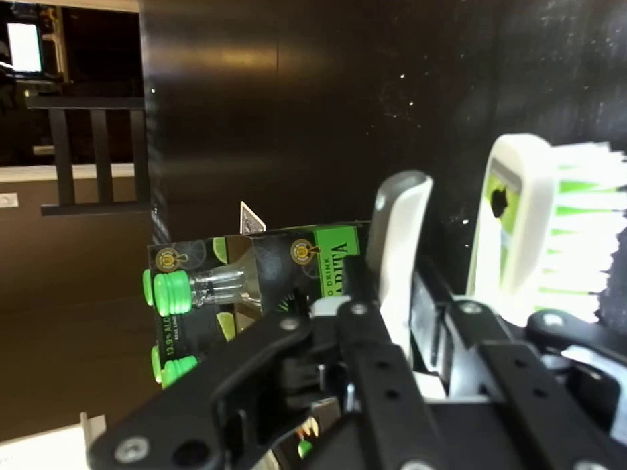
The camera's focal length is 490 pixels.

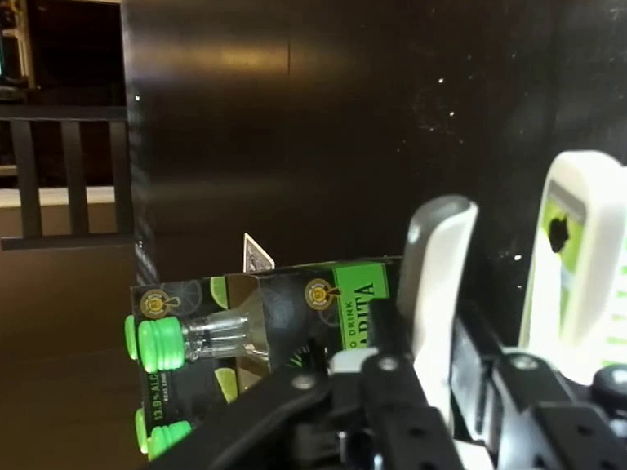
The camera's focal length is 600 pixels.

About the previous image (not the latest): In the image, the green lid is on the left.
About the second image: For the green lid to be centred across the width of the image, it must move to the right.
